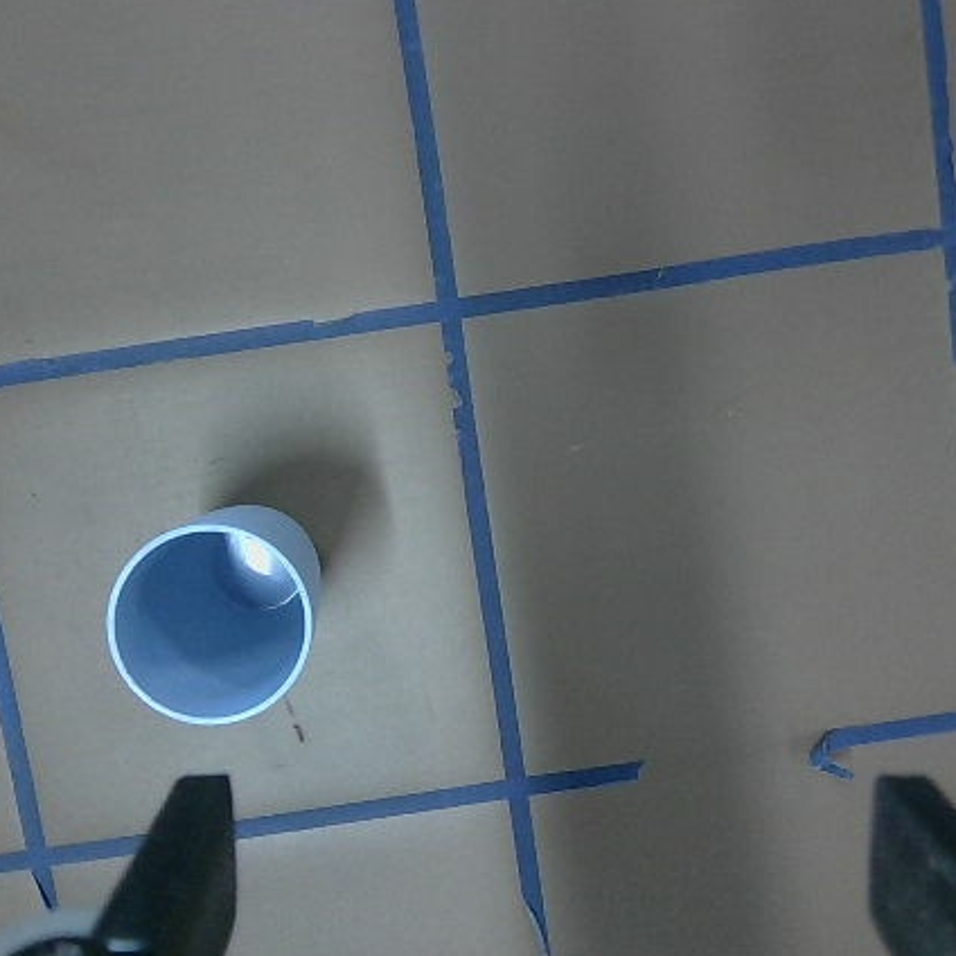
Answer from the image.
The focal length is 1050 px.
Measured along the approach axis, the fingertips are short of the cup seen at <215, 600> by 0.336 m.
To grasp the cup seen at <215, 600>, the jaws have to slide left.
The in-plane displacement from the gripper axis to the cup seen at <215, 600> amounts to 0.134 m to the left and 0.065 m down.
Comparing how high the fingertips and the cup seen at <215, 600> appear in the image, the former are lower.
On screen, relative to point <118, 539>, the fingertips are lower.
